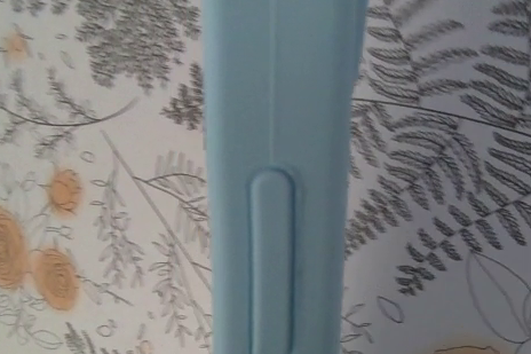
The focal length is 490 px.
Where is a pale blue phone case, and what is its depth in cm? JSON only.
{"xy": [284, 12], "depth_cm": 3.9}
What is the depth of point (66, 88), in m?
0.195
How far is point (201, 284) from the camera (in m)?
0.173
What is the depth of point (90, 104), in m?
0.189
